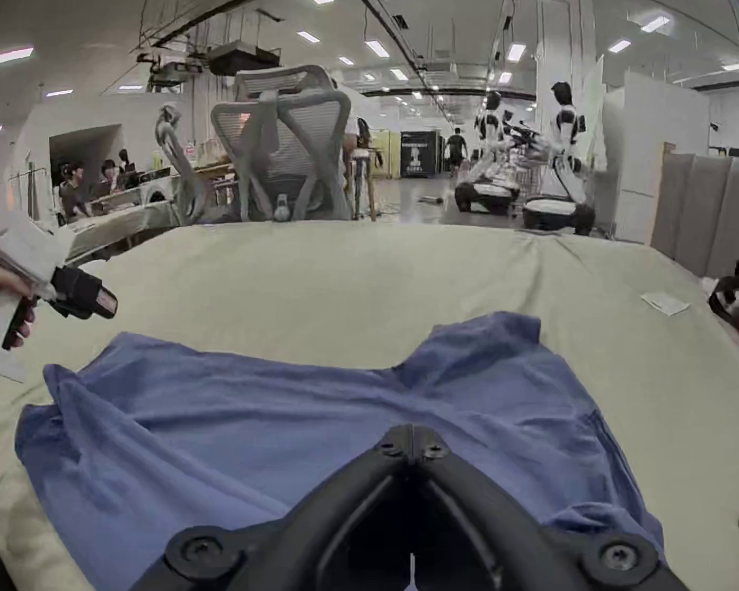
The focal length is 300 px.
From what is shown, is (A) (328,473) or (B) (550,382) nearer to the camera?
(A) (328,473)

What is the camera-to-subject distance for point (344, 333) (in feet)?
1.304

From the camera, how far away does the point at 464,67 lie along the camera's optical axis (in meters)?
5.736

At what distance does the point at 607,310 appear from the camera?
0.388m

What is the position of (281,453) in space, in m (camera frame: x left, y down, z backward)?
(0.077, 0.128, -0.223)

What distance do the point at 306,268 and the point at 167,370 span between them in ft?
1.174

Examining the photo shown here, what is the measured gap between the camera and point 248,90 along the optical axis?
818mm

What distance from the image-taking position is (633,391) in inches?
9.19

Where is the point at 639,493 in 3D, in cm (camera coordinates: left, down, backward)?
(-19.1, 15.0, -12.7)

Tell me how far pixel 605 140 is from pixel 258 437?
3.799m

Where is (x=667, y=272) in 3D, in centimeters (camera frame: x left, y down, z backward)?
(-74.9, -6.2, -50.6)

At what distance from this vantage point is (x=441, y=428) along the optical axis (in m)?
0.234

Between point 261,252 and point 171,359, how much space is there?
0.453m

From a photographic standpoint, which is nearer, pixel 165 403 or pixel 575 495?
pixel 575 495

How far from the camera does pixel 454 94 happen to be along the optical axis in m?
5.908

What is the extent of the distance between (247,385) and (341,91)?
93.7 cm

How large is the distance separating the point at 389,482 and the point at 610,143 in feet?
11.872

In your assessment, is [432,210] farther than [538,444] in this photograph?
Yes

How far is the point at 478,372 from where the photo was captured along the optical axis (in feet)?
0.958

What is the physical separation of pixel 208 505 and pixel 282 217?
1.045 metres

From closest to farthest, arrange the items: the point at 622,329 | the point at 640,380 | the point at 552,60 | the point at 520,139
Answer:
the point at 640,380
the point at 622,329
the point at 520,139
the point at 552,60

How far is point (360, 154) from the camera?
1.307 m

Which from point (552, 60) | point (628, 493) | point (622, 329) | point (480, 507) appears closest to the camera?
point (480, 507)
